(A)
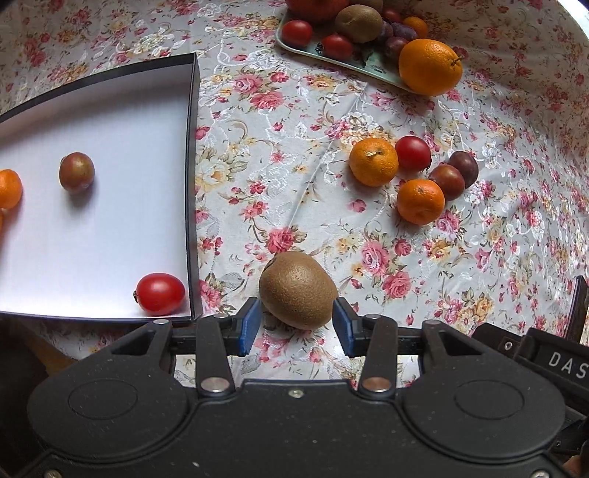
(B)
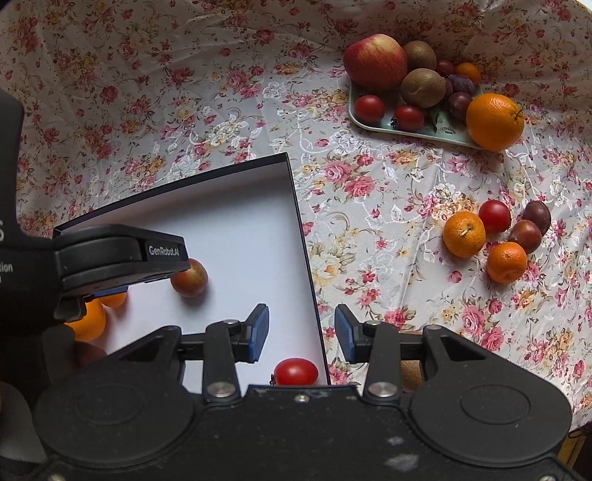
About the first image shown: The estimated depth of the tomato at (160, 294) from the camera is 166 mm.
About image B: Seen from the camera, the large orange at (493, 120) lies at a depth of 206 mm.
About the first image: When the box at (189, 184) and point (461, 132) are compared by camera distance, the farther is point (461, 132).
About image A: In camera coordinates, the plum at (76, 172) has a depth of 163 mm.
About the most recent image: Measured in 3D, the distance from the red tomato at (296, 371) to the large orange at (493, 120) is 293 mm.
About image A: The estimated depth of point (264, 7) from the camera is 250 mm.
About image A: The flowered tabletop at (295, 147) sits 225 mm from the camera.
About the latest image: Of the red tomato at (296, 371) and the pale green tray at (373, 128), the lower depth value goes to the red tomato.
